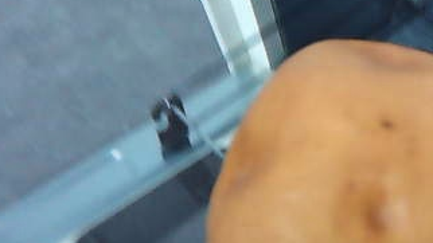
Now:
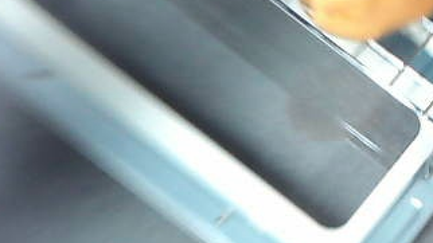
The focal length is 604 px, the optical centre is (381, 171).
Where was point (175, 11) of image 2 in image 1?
out of view
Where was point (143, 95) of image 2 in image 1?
out of view
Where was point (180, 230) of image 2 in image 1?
out of view
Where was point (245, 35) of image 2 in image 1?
out of view
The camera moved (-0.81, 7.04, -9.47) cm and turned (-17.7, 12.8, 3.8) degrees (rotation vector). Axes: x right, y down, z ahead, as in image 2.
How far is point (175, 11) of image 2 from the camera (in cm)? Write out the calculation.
Same point in image 1: out of view, so can't triangulate
Depth ≈ 37.8 cm
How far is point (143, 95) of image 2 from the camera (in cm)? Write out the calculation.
Same point in image 1: out of view, so can't triangulate
Depth ≈ 32.2 cm
